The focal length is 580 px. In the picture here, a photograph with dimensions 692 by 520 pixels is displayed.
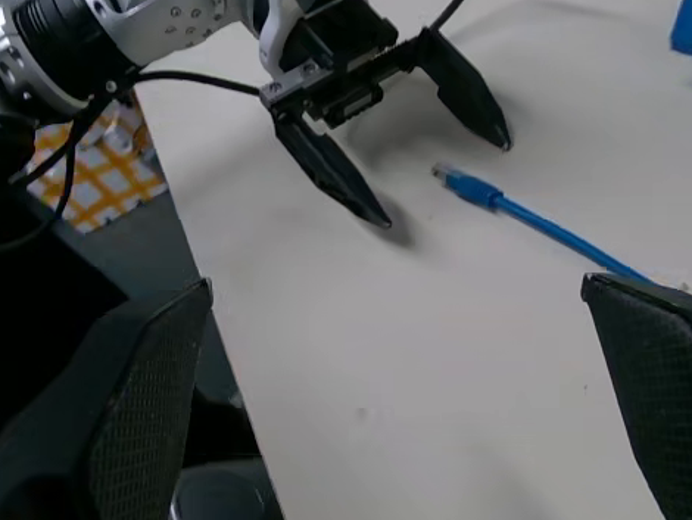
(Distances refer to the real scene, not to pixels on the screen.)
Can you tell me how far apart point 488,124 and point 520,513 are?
0.581ft

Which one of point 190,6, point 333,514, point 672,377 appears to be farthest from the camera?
point 190,6

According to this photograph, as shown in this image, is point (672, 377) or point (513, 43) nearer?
point (672, 377)

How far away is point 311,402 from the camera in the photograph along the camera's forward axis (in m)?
0.25

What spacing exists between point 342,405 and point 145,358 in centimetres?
17.6

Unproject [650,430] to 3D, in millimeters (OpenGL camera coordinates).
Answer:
(43, -24, -83)

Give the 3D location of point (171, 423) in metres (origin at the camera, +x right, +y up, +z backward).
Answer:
(-0.024, -0.023, -0.081)

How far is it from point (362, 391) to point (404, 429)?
2.6 centimetres

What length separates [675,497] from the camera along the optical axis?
7.7 centimetres

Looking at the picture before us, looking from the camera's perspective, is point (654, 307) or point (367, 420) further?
point (367, 420)

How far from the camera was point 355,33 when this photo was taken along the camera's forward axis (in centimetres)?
26.7

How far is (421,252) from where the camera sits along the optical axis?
268 millimetres

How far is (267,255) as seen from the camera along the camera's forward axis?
0.32 meters

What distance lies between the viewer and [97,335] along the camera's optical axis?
0.07m

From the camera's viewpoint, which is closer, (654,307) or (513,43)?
(654,307)

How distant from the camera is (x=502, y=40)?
1.077 feet

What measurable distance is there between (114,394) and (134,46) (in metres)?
0.28

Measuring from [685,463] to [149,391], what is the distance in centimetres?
6.8

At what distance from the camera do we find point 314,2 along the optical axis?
235mm

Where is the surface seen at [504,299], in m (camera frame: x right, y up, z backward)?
(0.063, -0.016, -0.233)

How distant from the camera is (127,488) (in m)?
0.07

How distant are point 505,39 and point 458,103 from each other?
2.57 inches

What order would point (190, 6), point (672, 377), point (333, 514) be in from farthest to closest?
point (190, 6) > point (333, 514) > point (672, 377)
